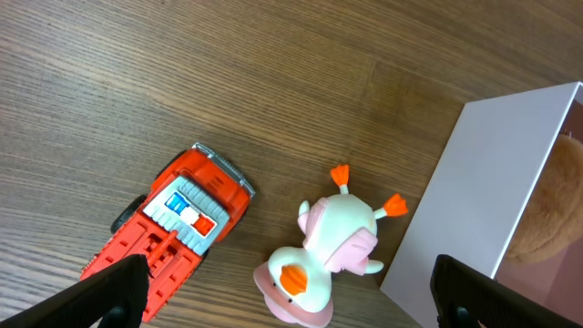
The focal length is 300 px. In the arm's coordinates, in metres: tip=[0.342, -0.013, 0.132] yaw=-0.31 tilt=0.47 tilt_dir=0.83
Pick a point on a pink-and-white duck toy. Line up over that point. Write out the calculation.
Pink-and-white duck toy: pixel (337, 223)
Going straight down, the gripper lands at: (252, 201)
Offset right in the image ≈ 0.056 m
Offset up in the image ≈ -0.010 m
Image right, in the arm's axes = (cos(yaw), sin(yaw)) = (cos(-0.31), sin(-0.31)) = (0.952, -0.305)
Image up, in the arm's axes = (-sin(yaw), cos(yaw)) = (0.305, 0.952)
Move = offset right · image right + offset up · image up = 0.056 · (0.952, -0.305) + (-0.010) · (0.305, 0.952) = (0.050, -0.027) m
New position = tip + move = (0.342, -0.013) + (0.050, -0.027) = (0.392, -0.040) m
Length of the move = √(0.050² + (-0.027)²) = 0.057 m
Already lined up (within 0.02 m)? 0.057 ≥ 0.02, so no
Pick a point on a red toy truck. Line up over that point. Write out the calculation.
Red toy truck: pixel (175, 220)
Going straight down, the gripper lands at: (252, 201)
Offset right in the image ≈ -0.048 m
Offset up in the image ≈ 0.002 m
Image right, in the arm's axes = (cos(yaw), sin(yaw)) = (cos(-0.31), sin(-0.31)) = (0.952, -0.305)
Image up, in the arm's axes = (-sin(yaw), cos(yaw)) = (0.305, 0.952)
Move = offset right · image right + offset up · image up = -0.048 · (0.952, -0.305) + 0.002 · (0.305, 0.952) = (-0.045, 0.017) m
New position = tip + move = (0.342, -0.013) + (-0.045, 0.017) = (0.297, 0.004) m
Length of the move = √((-0.045)² + 0.017²) = 0.048 m
Already lined up (within 0.02 m)? 0.048 ≥ 0.02, so no
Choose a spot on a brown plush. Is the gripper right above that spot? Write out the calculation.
Brown plush: pixel (549, 229)
Going straight down, the gripper lands at: (252, 201)
Offset right in the image ≈ 0.205 m
Offset up in the image ≈ -0.013 m
Image right, in the arm's axes = (cos(yaw), sin(yaw)) = (cos(-0.31), sin(-0.31)) = (0.952, -0.305)
Image up, in the arm's axes = (-sin(yaw), cos(yaw)) = (0.305, 0.952)
Move = offset right · image right + offset up · image up = 0.205 · (0.952, -0.305) + (-0.013) · (0.305, 0.952) = (0.191, -0.075) m
New position = tip + move = (0.342, -0.013) + (0.191, -0.075) = (0.533, -0.088) m
Length of the move = √(0.191² + (-0.075)²) = 0.205 m
Lined up (within 0.02 m)? 0.205 ≥ 0.02, so no
